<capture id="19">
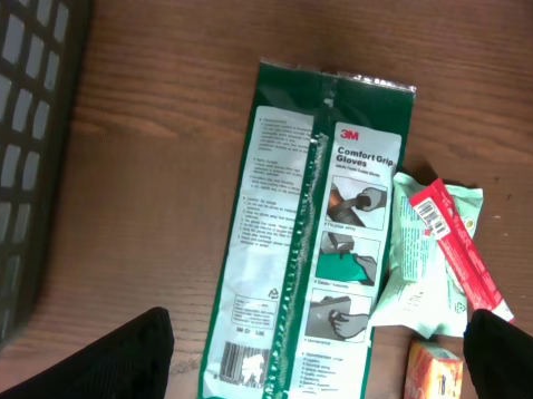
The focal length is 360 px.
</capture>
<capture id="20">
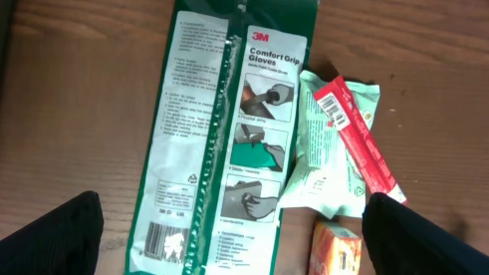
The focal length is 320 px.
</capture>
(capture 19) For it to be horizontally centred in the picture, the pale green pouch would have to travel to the left.
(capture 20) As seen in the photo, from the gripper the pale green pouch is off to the right.
